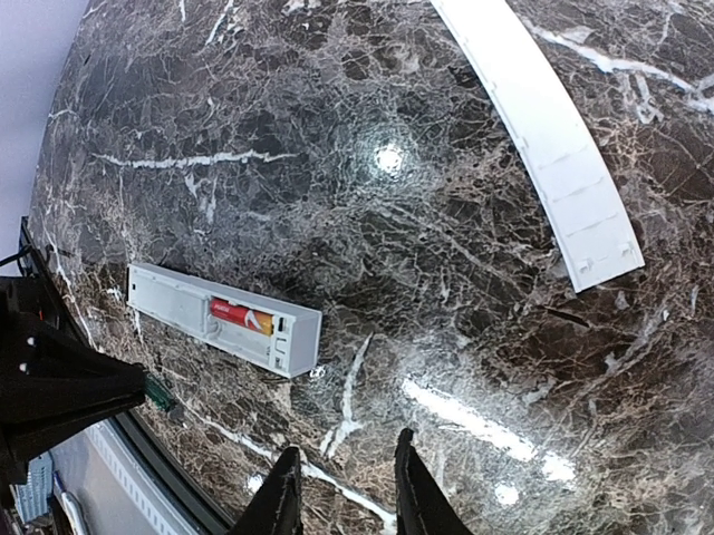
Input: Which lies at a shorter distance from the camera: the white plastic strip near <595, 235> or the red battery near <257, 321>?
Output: The white plastic strip sits closer.
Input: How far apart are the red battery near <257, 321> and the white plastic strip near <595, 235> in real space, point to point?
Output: Roughly 15 cm in a straight line.
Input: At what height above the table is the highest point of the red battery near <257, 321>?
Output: It reaches 2 cm.
